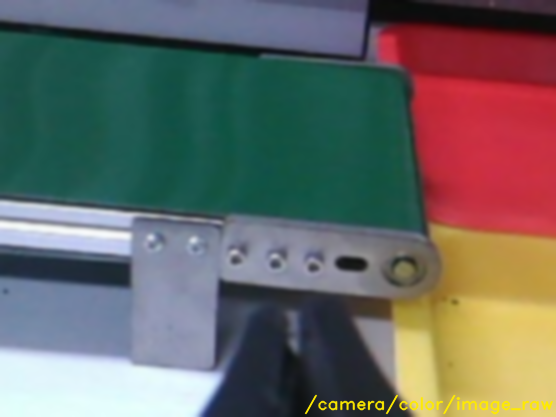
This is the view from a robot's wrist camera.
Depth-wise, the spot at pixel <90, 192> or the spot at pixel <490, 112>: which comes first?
The spot at pixel <90, 192>.
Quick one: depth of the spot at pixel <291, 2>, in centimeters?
Around 62 centimetres.
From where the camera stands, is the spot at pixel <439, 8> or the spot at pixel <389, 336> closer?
The spot at pixel <389, 336>.
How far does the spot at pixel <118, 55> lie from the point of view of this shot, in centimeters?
Around 46 centimetres.
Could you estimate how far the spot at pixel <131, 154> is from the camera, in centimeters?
Around 38 centimetres.
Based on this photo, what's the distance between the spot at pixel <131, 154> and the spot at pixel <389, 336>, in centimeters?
Around 13 centimetres.
